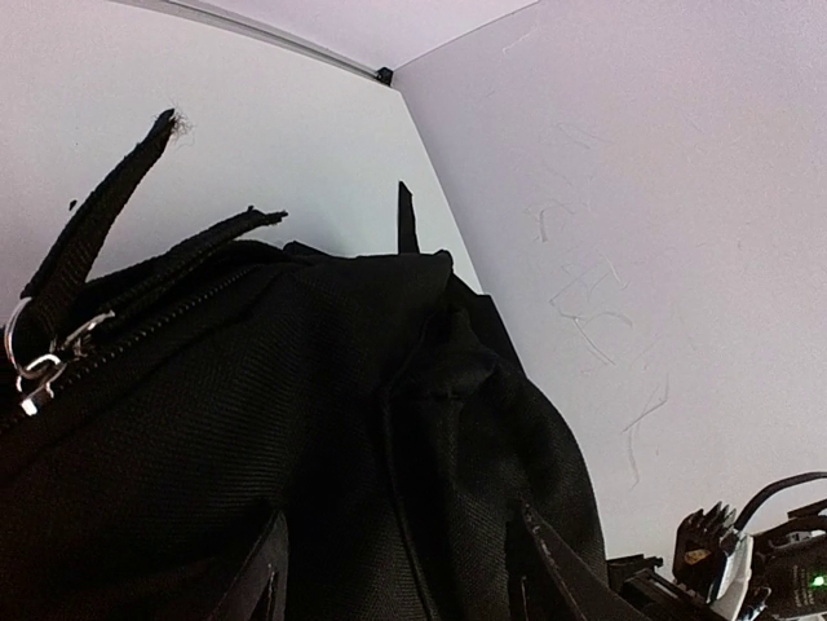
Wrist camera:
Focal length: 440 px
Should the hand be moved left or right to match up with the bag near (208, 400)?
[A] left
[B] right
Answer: [A]
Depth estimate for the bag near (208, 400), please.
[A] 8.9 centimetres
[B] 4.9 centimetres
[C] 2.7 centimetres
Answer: [A]
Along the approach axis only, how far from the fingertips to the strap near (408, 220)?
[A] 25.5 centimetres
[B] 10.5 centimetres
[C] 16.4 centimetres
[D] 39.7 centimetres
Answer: [D]
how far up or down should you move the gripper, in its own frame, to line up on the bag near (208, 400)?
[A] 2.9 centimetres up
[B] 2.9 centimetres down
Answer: [A]
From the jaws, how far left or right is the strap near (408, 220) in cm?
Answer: 0.5 centimetres to the right.
